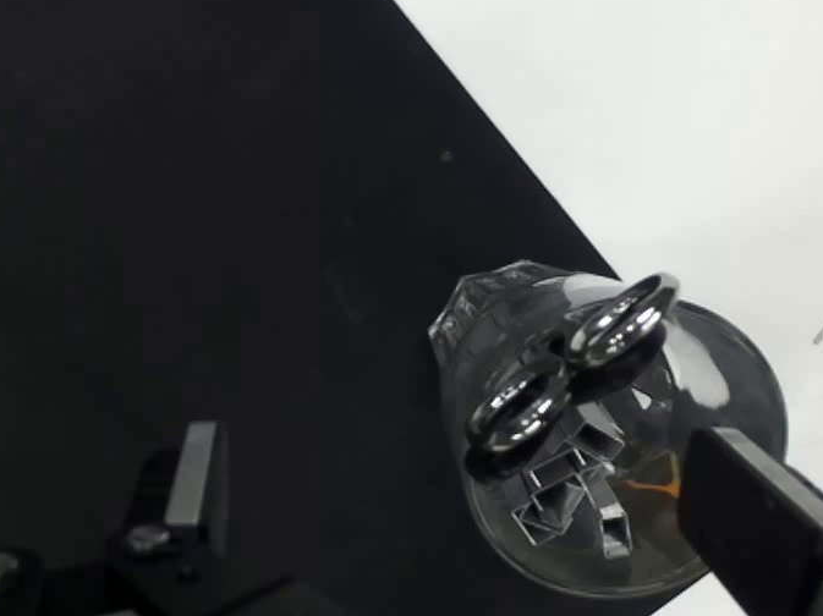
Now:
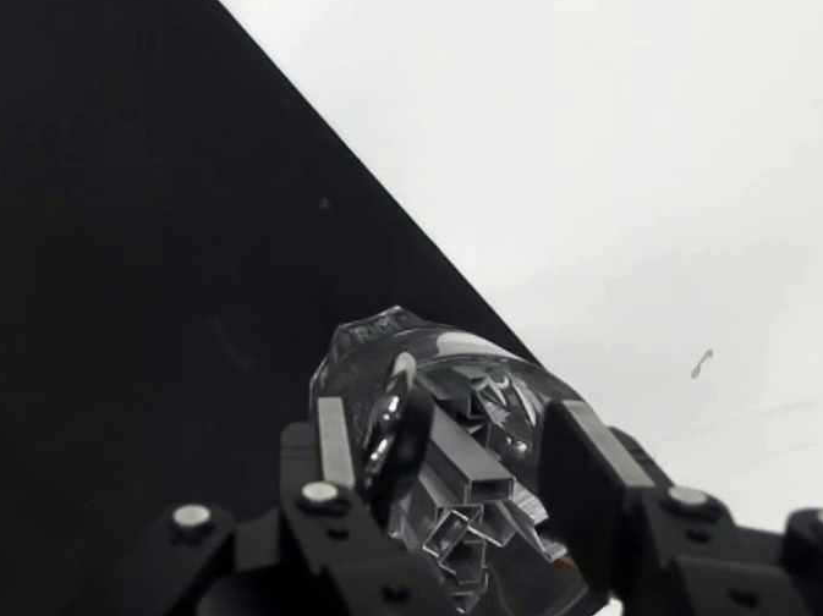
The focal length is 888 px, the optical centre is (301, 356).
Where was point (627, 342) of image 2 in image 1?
[747, 305]
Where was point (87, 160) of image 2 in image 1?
[212, 106]
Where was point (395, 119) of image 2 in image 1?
[523, 70]
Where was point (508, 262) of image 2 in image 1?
[629, 219]
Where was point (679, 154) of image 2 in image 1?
[813, 112]
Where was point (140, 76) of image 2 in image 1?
[268, 21]
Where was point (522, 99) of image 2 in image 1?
[654, 52]
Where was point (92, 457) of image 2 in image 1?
[203, 404]
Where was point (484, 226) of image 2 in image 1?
[607, 182]
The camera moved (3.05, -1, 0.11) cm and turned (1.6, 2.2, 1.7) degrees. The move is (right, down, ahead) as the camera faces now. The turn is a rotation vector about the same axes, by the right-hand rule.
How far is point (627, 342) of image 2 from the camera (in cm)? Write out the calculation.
Same point in image 1: (747, 305)
Lens distortion: small
Without the rotation = (747, 305) rotated by (-1.6, -2.2, -1.7) degrees = (703, 318)
Shift in x = 703 - 627 = 76 px
Pixels from centre = 703 - 301 = 402 px
Depth = (focal length × move right - pixels from centre × move ahead) / shift = (888 × 3.05 - 402 × 0.11) / 76 = (2708.4 - 44.22) / 76 = 2664.18 / 76 = 35.1 cm
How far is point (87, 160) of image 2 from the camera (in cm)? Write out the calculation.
Same point in image 1: (212, 106)
Lens distortion: small
Without the rotation = (212, 106) rotated by (-1.6, -2.2, -1.7) degrees = (171, 135)
Shift in x = 171 - 87 = 84 px
Pixels from centre = 171 - 301 = -130 px
Depth = (focal length × move right - pixels from centre × move ahead) / shift = (888 × 3.05 - (-130) × 0.11) / 84 = (2708.4 - (-14.3)) / 84 = 2722.7 / 84 = 32.4 cm
